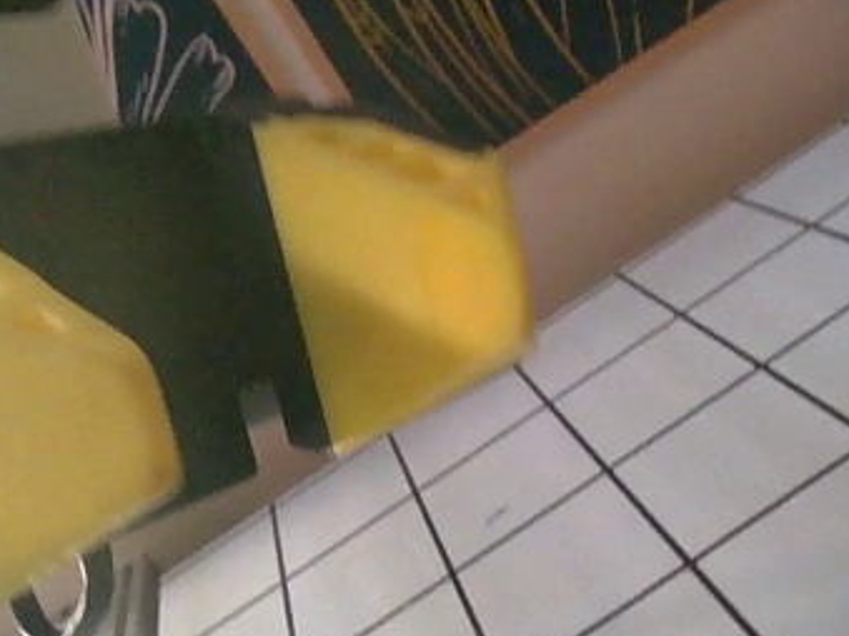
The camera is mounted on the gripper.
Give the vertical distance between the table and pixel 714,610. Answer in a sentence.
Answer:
Relative to the table, the height of pixel 714,610 is 0.000 metres.
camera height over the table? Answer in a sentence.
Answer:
The lens's height over the table is 0.295 metres.
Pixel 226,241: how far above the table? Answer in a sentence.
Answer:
Pixel 226,241 is 0.261 metres above the table.
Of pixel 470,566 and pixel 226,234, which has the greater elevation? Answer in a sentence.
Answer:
Of pixel 470,566 and pixel 226,234, pixel 226,234 is higher.
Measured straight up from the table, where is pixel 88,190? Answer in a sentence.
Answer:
Measured up from the table, pixel 88,190 is at 0.282 metres.
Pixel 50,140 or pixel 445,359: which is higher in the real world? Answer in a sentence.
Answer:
Of pixel 50,140 and pixel 445,359, pixel 50,140 is higher.
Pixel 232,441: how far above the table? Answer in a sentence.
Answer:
Pixel 232,441 is 0.232 metres above the table.
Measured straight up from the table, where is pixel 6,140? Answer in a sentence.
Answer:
Measured up from the table, pixel 6,140 is at 0.295 metres.
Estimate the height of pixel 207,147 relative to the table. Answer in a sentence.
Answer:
Relative to the table, the height of pixel 207,147 is 0.276 metres.
